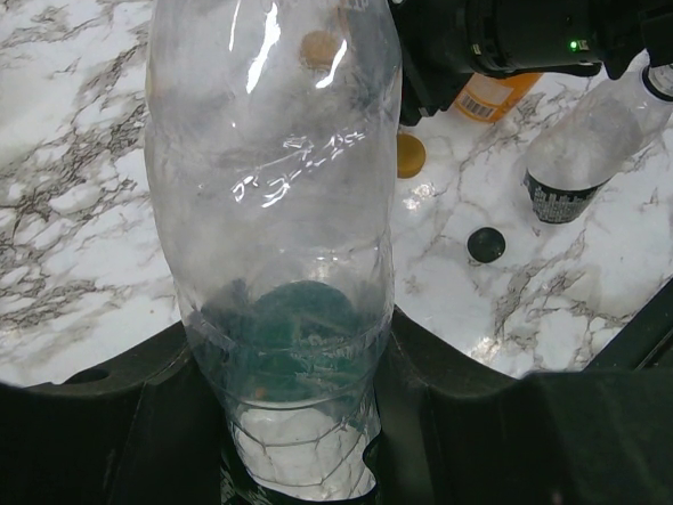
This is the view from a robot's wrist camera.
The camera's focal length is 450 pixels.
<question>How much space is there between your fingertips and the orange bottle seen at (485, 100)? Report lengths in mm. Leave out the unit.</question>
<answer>326</answer>
